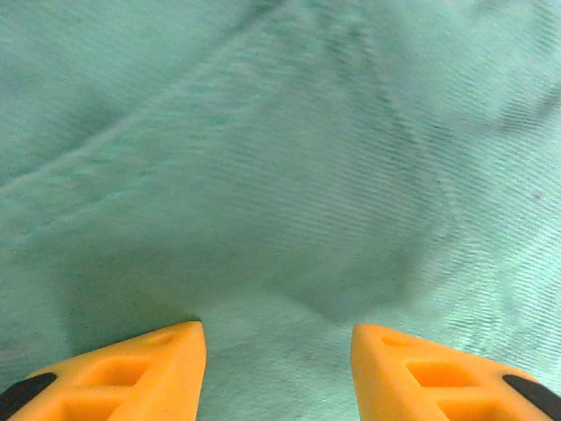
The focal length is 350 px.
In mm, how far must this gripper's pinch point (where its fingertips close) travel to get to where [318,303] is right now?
21

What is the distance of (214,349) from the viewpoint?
0.101 m

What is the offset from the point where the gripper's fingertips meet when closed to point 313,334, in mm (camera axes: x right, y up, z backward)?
(12, -4, -16)

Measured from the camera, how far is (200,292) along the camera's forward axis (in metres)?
0.096

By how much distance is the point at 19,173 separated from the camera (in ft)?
0.277

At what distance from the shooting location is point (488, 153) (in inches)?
4.67

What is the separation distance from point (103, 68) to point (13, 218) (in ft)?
0.142

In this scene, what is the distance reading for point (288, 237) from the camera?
10.2 cm

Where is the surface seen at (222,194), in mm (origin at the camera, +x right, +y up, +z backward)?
(-15, 5, -96)

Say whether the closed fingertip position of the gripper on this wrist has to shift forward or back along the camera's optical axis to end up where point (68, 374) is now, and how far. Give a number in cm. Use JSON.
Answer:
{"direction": "back", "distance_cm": 3.0}

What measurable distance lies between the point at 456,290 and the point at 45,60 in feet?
0.468

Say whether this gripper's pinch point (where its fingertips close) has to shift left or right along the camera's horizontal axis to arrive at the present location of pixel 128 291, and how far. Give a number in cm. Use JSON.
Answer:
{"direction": "left", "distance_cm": 4.0}

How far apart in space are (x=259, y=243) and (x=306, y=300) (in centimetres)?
2.5

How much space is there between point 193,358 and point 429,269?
0.270 ft

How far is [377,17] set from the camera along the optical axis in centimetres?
10.4

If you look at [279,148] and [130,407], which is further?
[279,148]

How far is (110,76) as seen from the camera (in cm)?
8.8

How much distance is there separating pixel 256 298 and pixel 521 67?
4.70 inches

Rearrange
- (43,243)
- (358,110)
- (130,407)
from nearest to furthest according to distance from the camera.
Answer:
(130,407) → (43,243) → (358,110)

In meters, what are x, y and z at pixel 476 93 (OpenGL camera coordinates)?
(0.068, 0.040, -0.115)

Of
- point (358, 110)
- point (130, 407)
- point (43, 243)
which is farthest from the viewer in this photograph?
point (358, 110)

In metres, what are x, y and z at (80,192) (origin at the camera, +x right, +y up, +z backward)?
(-0.049, 0.005, -0.087)

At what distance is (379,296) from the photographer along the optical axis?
11.4 cm

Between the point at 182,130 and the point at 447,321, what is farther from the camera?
the point at 447,321

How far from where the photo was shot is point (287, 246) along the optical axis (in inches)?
4.04

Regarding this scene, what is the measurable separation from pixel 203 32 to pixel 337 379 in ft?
0.371

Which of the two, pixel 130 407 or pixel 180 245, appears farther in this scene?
pixel 180 245
